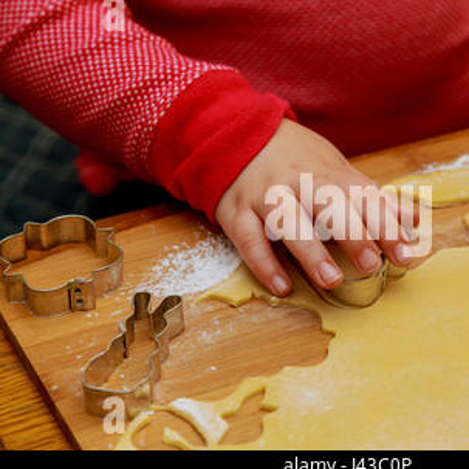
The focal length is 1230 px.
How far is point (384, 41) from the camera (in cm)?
68.8
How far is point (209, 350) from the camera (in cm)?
52.4
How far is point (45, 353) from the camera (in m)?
0.519
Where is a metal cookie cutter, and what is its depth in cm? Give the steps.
Location: (119, 352)
Edge pixels: (93, 414), (175, 296)
Size in pixels = √((175 − 93)² + (414 − 296)²) = 144 px
Physical size ≈ 6.0 cm
Depth = focal length × physical size ÷ size in pixels = 1230 × 6.0 ÷ 144 = 51.2 cm
